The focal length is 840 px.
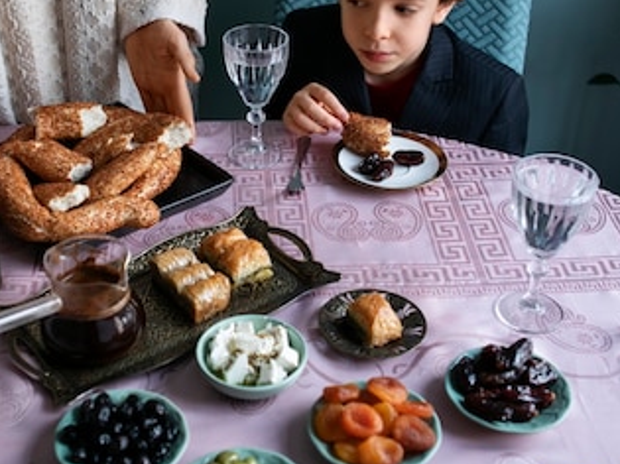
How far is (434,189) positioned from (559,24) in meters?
1.14

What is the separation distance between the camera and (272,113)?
177cm

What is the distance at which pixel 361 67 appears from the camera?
1770mm

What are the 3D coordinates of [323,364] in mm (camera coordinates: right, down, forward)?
(15, 164, 1060)

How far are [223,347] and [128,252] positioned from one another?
0.20 metres

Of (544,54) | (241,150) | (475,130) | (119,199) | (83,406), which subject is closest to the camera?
(83,406)

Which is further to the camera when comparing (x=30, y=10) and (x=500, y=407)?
(x=30, y=10)

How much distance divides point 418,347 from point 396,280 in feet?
0.45

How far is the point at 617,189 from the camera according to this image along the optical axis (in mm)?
2668

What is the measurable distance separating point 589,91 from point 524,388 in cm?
167

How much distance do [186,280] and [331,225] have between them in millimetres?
290

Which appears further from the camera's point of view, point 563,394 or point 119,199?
point 119,199

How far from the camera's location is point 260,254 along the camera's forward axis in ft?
3.88

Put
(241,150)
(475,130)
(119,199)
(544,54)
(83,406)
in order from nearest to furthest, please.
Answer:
1. (83,406)
2. (119,199)
3. (241,150)
4. (475,130)
5. (544,54)

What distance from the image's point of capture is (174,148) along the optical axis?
140cm

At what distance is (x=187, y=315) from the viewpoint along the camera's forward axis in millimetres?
1120

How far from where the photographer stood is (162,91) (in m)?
1.59

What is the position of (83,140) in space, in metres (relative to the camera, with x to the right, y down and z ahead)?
(-0.39, -0.16, 1.41)

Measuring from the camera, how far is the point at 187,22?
60.8 inches

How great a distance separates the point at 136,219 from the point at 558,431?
0.64 metres

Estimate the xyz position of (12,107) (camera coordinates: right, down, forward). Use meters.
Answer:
(-0.60, -0.25, 1.62)

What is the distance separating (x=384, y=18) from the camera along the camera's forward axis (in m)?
1.51

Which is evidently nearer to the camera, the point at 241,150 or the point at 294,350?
the point at 294,350
